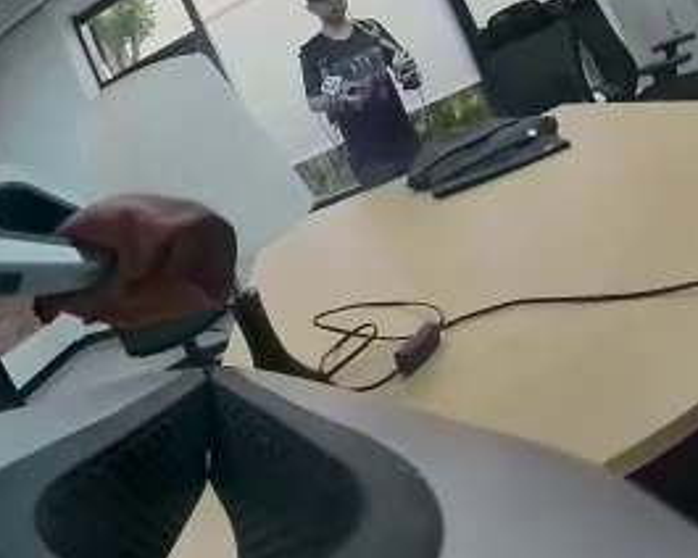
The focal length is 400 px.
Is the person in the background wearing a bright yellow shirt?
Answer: No, the shirt is dark.
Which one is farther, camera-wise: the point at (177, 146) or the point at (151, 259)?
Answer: point at (177, 146)
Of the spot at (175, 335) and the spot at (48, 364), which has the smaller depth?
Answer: spot at (175, 335)
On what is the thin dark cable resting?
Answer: On the light wooden table.
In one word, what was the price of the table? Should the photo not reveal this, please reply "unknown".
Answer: Unknown
